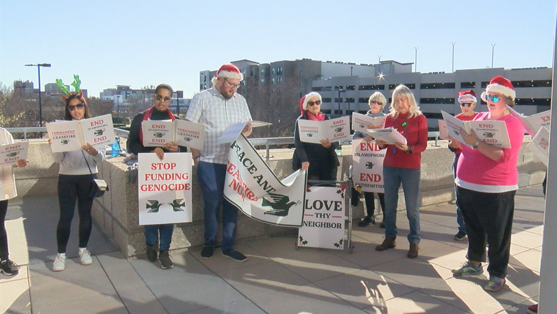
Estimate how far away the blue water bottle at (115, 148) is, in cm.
653.7
